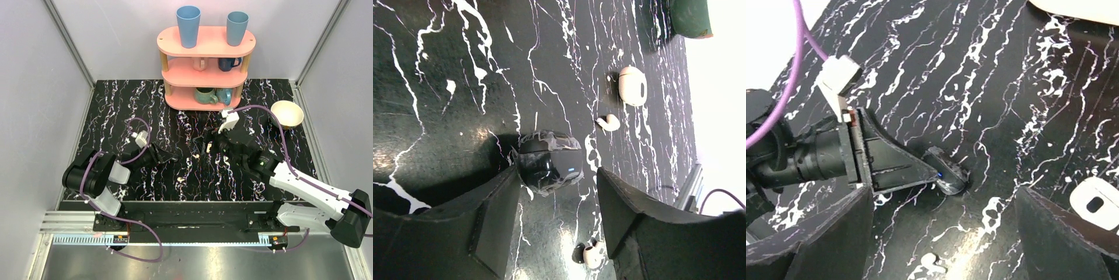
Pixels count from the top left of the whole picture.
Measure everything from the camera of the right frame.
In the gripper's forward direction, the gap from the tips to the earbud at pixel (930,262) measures 2.5 inches.
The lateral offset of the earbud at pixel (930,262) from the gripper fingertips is 0.6 inches to the left.
